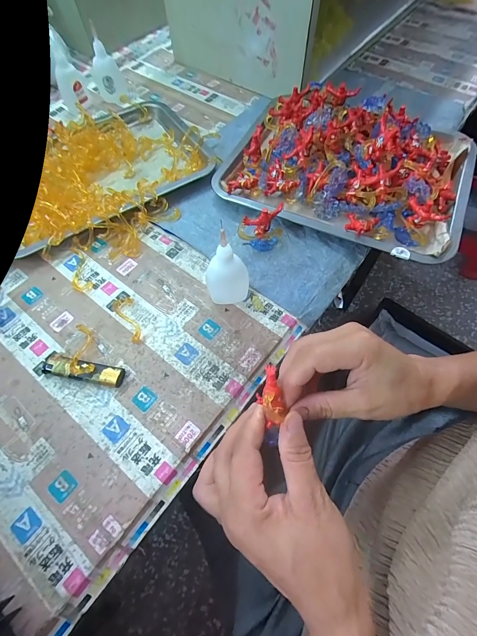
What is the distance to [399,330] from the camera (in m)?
1.05

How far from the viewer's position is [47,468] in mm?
268

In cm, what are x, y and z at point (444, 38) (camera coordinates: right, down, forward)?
(40.9, -55.4, 59.9)

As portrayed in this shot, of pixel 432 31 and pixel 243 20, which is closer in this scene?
pixel 243 20

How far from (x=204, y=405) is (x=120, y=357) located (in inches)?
4.03

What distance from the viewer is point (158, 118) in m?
0.50

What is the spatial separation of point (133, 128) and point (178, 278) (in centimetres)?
30.8

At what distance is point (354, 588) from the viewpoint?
0.17 metres

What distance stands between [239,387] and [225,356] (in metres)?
0.04

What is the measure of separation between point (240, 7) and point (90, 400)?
0.59m

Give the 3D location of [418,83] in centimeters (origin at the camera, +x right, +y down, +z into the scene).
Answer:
(32.0, -41.6, 53.7)

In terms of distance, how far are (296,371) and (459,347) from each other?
1.04m

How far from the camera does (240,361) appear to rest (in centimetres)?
31.3

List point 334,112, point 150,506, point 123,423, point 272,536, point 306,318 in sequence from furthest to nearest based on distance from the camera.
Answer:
point 334,112
point 306,318
point 123,423
point 150,506
point 272,536

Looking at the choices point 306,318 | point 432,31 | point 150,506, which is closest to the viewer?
point 150,506

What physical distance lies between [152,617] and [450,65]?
137.5 cm

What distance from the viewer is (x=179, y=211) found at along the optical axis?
40.5 centimetres

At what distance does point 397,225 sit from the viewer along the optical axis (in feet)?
1.23

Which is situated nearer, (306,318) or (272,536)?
(272,536)

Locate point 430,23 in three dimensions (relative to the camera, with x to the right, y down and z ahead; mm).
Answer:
(413, -632, 649)

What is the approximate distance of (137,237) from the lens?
38.7 cm

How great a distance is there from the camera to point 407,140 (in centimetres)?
39.4

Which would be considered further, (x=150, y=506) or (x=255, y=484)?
(x=150, y=506)
